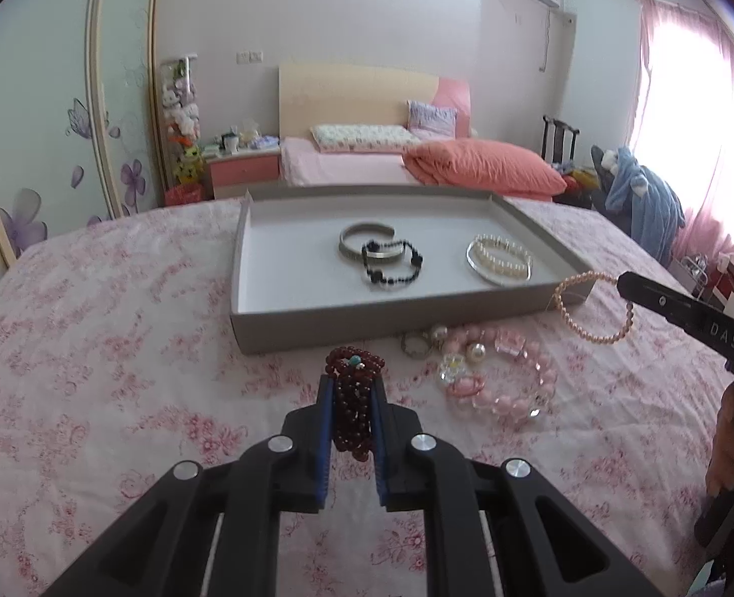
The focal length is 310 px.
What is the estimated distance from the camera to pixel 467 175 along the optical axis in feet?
3.737

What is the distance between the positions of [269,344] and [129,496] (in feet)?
0.414

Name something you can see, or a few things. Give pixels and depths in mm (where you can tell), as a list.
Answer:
- white pearl bracelet (501, 257)
- black bead bracelet (393, 267)
- silver cuff bangle (360, 234)
- small turquoise bead (356, 361): 120 mm
- silver ring (415, 344)
- white floor (302, 275): 251 mm

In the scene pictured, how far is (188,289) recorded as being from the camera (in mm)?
227

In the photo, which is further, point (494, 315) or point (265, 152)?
point (265, 152)

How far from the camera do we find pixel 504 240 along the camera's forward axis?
0.322 m

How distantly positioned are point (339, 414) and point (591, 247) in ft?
1.562

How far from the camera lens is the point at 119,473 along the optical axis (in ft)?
0.347

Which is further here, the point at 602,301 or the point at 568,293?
the point at 602,301

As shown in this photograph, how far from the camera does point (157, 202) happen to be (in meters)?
1.654

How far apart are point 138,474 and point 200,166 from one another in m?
2.031

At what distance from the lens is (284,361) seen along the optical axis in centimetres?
18.4

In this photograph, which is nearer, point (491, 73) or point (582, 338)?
point (582, 338)

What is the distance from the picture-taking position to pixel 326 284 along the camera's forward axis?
24.4cm

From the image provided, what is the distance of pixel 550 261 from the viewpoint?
30.6 cm

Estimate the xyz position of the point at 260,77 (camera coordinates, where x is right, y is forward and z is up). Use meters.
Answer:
(-0.690, 1.604, 1.491)

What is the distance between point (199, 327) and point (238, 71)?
7.065 feet

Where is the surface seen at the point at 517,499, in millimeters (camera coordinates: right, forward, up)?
(36, 54, -46)
